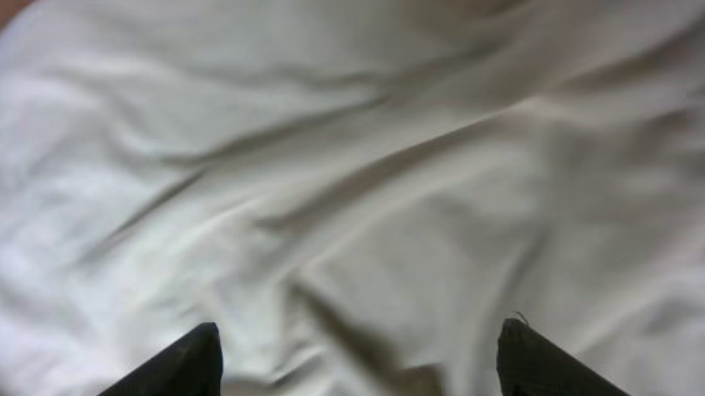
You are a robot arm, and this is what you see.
The depth of the spot at (499, 82) is 177 millimeters.
The spot at (359, 106) sits 197 millimeters from the camera.
The distance from the camera to the spot at (258, 17) is 206 millimeters.
The camera sees the spot at (270, 84) at a depth of 209 millimeters.
Between the spot at (397, 154) and the spot at (230, 350), the lens is nearest to the spot at (397, 154).
The real-world distance between the spot at (499, 82) and the spot at (258, 17) is approximately 120 millimeters.
